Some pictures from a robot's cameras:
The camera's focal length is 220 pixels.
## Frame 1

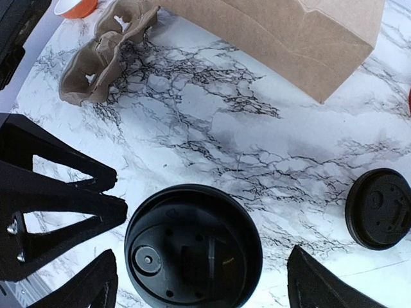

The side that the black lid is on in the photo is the right.
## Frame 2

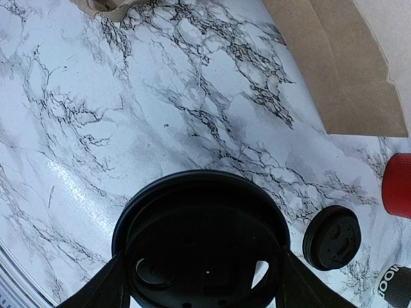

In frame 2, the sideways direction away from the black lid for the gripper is left.
